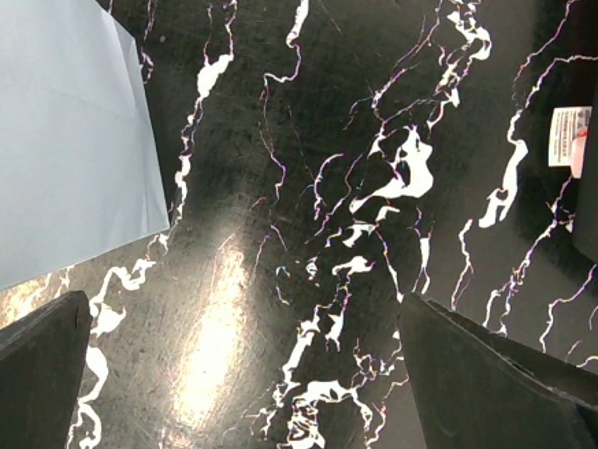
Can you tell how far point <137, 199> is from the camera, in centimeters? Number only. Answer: 26.1
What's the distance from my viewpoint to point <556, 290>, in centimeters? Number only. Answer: 32.0
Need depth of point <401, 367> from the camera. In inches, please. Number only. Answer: 12.7
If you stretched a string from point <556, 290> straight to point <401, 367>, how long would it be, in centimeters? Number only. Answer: 9.8
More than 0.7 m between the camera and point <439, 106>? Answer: No
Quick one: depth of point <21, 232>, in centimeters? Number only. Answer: 14.3
